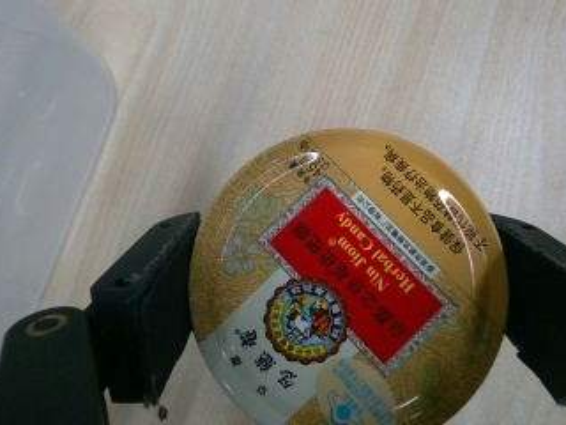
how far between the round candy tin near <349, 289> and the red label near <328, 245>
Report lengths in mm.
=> Estimated: 10 millimeters.
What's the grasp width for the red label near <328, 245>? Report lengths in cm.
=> 1.4 centimeters or so.
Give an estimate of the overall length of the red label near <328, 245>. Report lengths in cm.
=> I'd say 3.4 centimeters.
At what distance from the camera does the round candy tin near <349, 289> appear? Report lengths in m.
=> Somewhere near 0.079 meters.
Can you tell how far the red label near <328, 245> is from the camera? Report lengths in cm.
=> The depth is 7.9 centimeters.
